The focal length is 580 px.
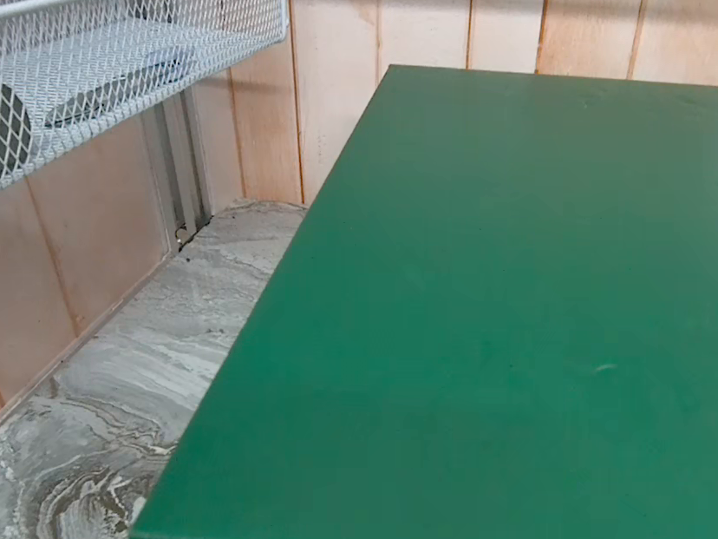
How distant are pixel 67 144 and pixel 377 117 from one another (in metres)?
0.131

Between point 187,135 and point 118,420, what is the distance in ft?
0.843

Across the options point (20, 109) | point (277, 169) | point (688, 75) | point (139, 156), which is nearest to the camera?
point (20, 109)

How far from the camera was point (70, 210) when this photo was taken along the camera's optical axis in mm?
411

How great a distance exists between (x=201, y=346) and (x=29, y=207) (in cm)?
13.7

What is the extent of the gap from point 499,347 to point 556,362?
0.047ft

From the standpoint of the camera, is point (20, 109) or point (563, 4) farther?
point (563, 4)

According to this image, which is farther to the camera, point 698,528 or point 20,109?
point 20,109

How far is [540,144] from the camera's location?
10.08 inches

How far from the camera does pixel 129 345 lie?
0.364 metres

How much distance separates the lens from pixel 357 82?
46.7 cm

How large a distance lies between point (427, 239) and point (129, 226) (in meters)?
0.328

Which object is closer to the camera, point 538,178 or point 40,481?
point 538,178

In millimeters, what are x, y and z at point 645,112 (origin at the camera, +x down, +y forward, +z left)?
(-75, 292, -148)

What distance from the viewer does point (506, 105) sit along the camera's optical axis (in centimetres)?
30.2

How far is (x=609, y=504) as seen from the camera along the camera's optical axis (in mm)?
102

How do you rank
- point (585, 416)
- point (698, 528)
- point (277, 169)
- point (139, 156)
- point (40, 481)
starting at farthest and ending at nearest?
point (277, 169), point (139, 156), point (40, 481), point (585, 416), point (698, 528)

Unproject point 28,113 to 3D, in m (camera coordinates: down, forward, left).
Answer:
(-0.050, 0.219, 0.114)

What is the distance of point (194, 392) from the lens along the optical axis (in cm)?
32.2

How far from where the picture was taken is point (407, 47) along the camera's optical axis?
1.458 ft

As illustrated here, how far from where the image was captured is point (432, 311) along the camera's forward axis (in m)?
0.155

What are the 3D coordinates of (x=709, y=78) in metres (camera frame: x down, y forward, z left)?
(-0.125, 0.396, -0.247)

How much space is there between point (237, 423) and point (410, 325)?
0.050 meters
